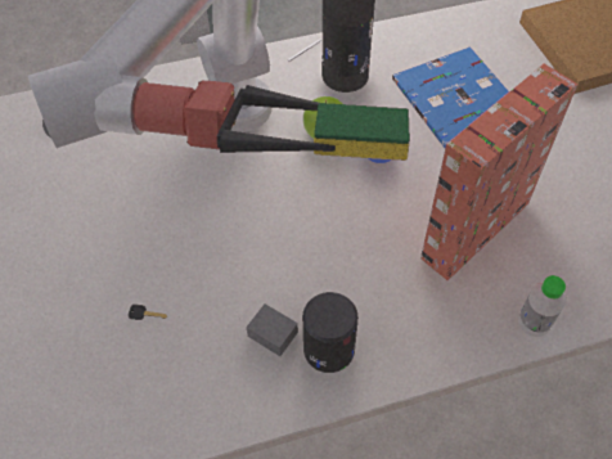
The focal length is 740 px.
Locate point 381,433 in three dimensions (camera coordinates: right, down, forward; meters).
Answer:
(0.194, 0.526, 1.912)

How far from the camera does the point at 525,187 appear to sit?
1.112 meters

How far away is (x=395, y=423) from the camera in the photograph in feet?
6.319

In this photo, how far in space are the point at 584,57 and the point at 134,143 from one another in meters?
0.827

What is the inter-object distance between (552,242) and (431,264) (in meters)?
0.203

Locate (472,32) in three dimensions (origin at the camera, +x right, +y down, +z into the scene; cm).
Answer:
(32.5, -38.4, 142.8)

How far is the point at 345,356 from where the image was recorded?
101.3cm

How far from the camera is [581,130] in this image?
1.289 metres

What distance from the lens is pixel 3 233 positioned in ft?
3.883

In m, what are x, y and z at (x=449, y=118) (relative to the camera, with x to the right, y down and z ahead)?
(0.252, -0.194, 1.291)

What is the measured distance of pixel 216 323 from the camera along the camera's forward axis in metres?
1.093

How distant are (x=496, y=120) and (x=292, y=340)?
42.2 cm

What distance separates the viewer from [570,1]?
1426 millimetres

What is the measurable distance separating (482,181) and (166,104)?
0.401m

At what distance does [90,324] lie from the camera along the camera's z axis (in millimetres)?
1095

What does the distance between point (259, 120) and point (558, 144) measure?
52.2 cm

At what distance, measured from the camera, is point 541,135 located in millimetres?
999
